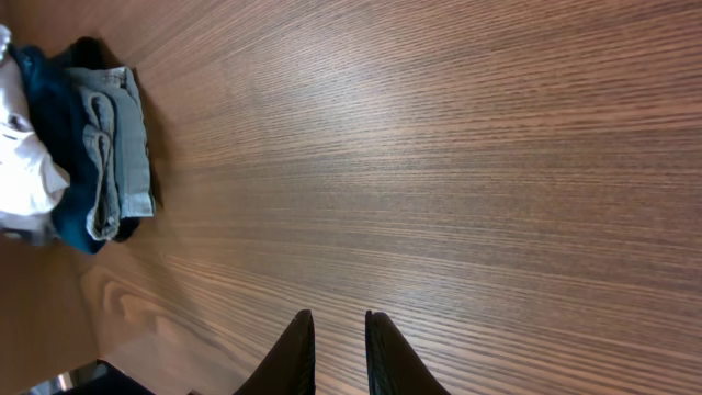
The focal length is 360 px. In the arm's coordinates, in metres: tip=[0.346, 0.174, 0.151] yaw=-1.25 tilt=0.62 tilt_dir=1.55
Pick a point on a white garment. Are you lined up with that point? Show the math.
White garment: pixel (33, 179)
Where the gripper would land if it went straight down: (490, 203)
Offset right in the image ≈ -0.444 m
Offset up in the image ≈ -0.016 m, ignoring height (the point only appears above the landing spot because of the viewpoint)
Image right, in the arm's axes = (cos(yaw), sin(yaw)) = (cos(-1.25), sin(-1.25)) = (0.315, -0.949)
Image up, in the arm's axes = (-sin(yaw), cos(yaw)) = (0.949, 0.315)
Move = offset right × image right + offset up × image up = -0.444 × (0.315, -0.949) + (-0.016) × (0.949, 0.315) = (-0.155, 0.416) m
New position = tip + move = (0.346, 0.174) + (-0.155, 0.416) = (0.191, 0.590) m
Length of the move = √((-0.155)² + 0.416²) = 0.444 m
Lined up (within 0.02 m)? 0.444 ≥ 0.02, so no
